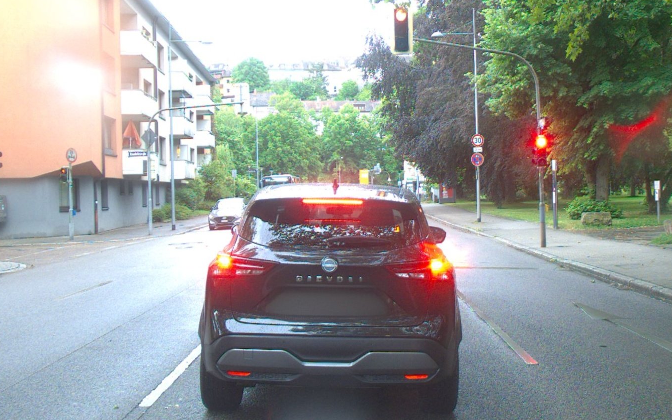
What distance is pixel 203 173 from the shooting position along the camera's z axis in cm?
6463

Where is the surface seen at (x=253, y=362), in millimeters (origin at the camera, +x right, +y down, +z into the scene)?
(-505, 892, 4974)

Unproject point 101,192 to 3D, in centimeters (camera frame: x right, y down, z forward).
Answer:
(-1055, -77, 3661)

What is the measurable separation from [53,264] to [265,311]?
17.5 metres

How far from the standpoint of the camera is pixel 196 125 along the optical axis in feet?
213

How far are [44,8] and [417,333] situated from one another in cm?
3234

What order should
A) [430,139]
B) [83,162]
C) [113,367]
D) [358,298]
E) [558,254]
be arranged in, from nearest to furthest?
[358,298] < [113,367] < [558,254] < [83,162] < [430,139]

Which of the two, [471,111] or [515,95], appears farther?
[471,111]

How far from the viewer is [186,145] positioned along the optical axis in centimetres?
5509

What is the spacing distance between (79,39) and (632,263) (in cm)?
2527

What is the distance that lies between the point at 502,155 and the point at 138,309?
43.3 meters

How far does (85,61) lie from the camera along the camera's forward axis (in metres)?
33.7

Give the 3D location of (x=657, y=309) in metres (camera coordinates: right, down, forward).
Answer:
(4.46, 1.32, 11.00)

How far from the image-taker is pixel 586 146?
111 feet

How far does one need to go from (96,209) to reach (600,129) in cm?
2173

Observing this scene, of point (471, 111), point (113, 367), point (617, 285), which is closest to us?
point (113, 367)

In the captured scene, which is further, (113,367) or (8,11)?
(8,11)

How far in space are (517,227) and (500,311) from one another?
22.4 metres

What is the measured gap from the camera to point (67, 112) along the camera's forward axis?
33715mm

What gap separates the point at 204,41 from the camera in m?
39.2

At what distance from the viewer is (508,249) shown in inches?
893

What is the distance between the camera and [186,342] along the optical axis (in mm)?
8544

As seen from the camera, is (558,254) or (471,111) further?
(471,111)
